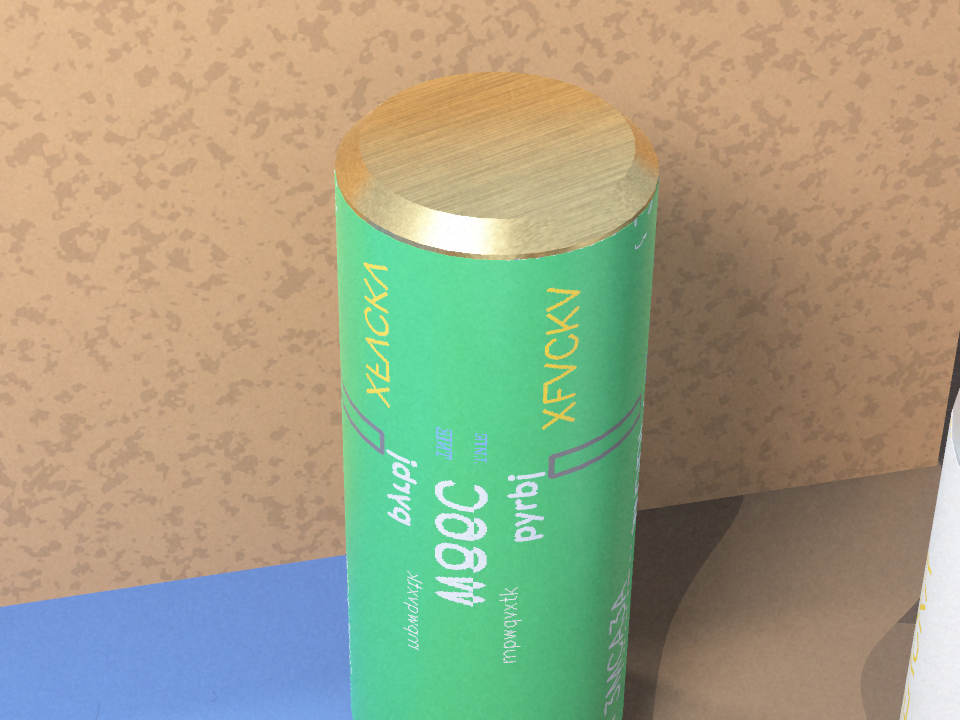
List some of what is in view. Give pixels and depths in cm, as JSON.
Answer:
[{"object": "can", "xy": [492, 396], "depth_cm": 38.0}]

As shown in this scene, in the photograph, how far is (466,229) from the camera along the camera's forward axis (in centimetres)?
36.4

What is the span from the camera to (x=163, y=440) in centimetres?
47.2

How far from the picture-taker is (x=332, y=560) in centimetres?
50.0

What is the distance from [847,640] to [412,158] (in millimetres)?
163

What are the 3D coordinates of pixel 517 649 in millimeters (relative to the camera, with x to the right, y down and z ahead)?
(7, 51, 415)

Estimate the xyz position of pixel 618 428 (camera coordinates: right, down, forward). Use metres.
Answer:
(0.023, 0.012, 0.398)

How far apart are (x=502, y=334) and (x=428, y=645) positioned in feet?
0.235

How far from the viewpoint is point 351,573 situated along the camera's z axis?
16.88 inches

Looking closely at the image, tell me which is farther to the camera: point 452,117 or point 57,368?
point 57,368

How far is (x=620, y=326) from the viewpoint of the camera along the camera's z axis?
384mm

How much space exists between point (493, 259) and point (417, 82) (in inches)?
3.20

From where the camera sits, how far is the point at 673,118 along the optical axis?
454 millimetres

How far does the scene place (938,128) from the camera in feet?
1.545

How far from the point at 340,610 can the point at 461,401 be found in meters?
0.118

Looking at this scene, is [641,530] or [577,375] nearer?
[577,375]

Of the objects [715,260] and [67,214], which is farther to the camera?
[715,260]

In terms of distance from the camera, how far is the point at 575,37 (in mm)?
438
